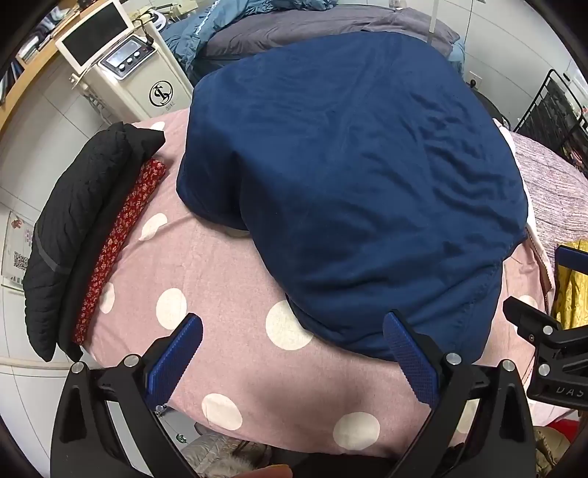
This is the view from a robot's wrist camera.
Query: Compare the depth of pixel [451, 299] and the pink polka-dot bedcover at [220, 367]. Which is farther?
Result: pink polka-dot bedcover at [220, 367]
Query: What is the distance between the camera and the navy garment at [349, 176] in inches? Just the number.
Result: 7.6
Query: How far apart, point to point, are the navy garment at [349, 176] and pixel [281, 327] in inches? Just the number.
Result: 8.5
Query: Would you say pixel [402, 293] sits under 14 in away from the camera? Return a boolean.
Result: True
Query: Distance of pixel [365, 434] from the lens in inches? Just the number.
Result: 8.9
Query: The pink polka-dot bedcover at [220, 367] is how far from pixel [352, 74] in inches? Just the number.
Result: 17.2
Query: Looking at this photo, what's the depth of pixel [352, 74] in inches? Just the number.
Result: 8.1
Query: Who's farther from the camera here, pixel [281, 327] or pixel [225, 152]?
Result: pixel [281, 327]
